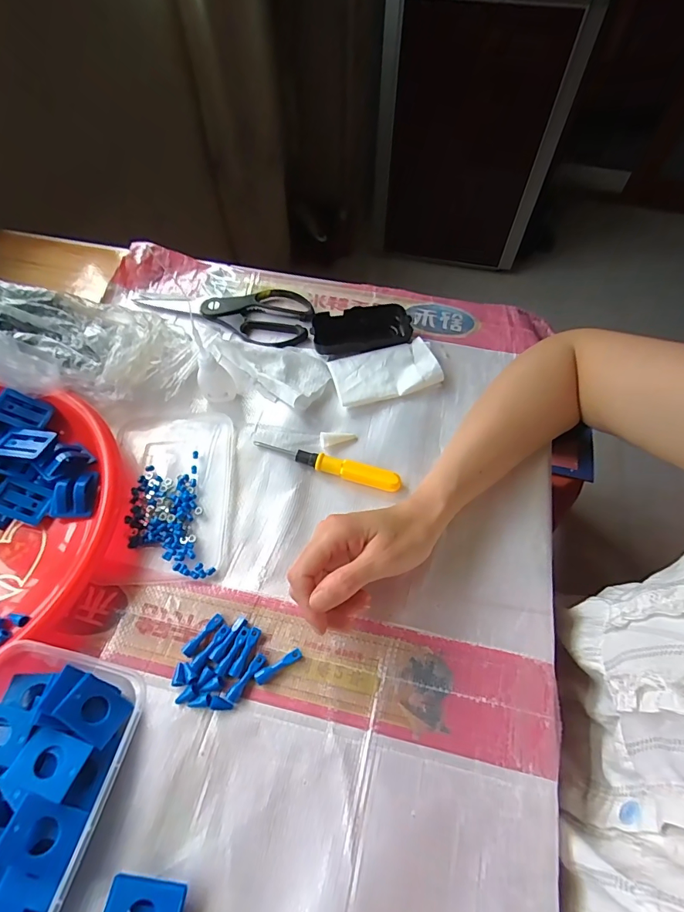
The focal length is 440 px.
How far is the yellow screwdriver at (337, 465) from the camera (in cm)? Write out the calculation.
Opposite edges: (254, 443), (402, 484)
Actual span across the line of sight: about 14.5 cm
Apparent span = sqrt((402 - 254)^2 + (484 - 443)^2) = 154 px
Distance = focal length * actual span / apparent span = 440 * 14.5 / 154 = 41.4 cm
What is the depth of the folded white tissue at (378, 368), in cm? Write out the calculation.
Opposite edges: (335, 388), (437, 360)
Actual span across the line of sight: about 11.4 cm
Apparent span = sqrt((437 - 335)^2 + (388 - 360)^2) = 106 px
Distance = focal length * actual span / apparent span = 440 * 11.4 / 106 = 47.3 cm
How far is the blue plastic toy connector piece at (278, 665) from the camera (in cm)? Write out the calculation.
Opposite edges: (255, 682), (301, 651)
Actual span across the line of sight: about 4.2 cm
Apparent span = sqrt((301 - 255)^2 + (682 - 651)^2) = 55 px
Distance = focal length * actual span / apparent span = 440 * 4.2 / 55 = 33.6 cm
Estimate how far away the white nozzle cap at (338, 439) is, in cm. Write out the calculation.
Opposite edges: (319, 440), (357, 440)
Actual span across the line of sight: about 3.7 cm
Apparent span = 357 - 319 = 38 px
Distance = focal length * actual span / apparent span = 440 * 3.7 / 38 = 42.8 cm
